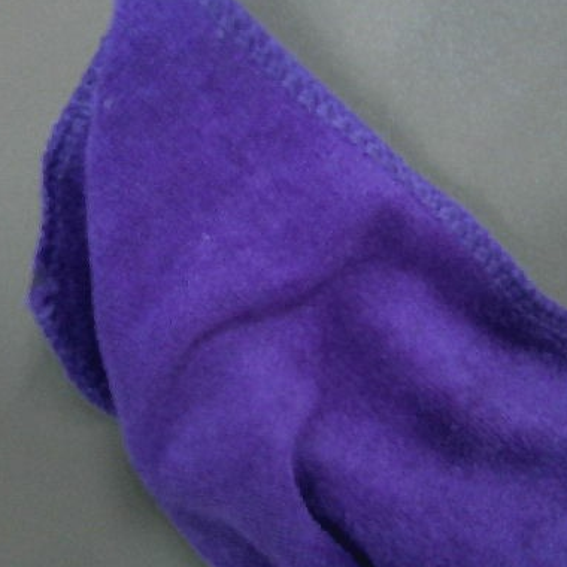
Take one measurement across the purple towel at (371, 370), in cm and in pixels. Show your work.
Actual size ≈ 9.2 cm
Opposite edges: (210, 562), (487, 234)
Apparent size = √((487 - 210)² + (562 - 234)²) = 429 px
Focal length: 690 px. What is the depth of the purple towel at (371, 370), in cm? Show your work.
Distance = focal length × actual size / apparent size = 690 × 9.2 / 429 = 14.8 cm
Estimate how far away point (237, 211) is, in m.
0.142
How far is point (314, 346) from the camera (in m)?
0.144
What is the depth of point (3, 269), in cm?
15.9
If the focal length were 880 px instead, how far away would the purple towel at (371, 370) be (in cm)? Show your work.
Distance = focal length × actual size / apparent size = 880 × 9.2 / 429 = 18.9 cm
